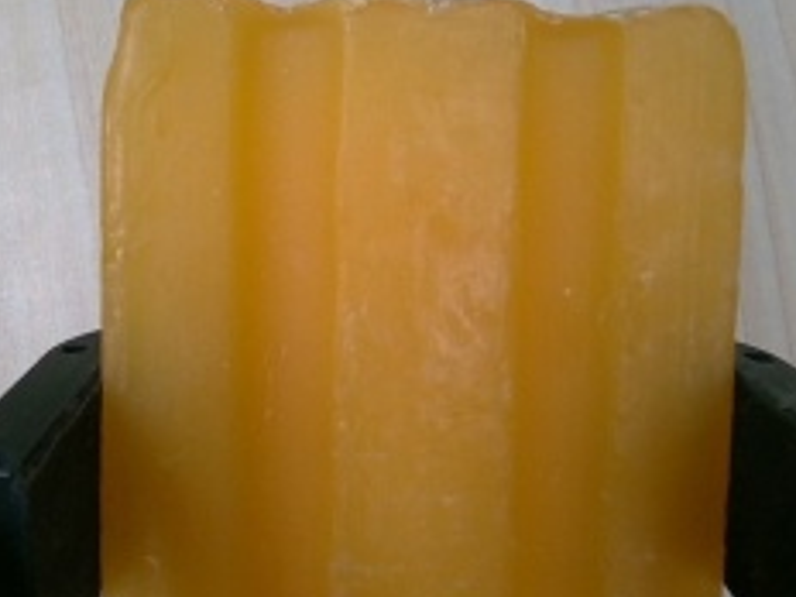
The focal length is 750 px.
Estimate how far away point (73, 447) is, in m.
0.07
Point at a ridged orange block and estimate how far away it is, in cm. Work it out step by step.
Position in the image: (423, 334)
Edge pixels: (104, 358), (732, 358)
Apparent span = 732 − 104 = 628 px
True span ≈ 6.6 cm
Distance = focal length × true span ÷ apparent span = 750 × 6.6 ÷ 628 = 7.9 cm
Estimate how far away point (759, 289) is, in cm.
18.8
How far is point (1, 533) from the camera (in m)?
0.07
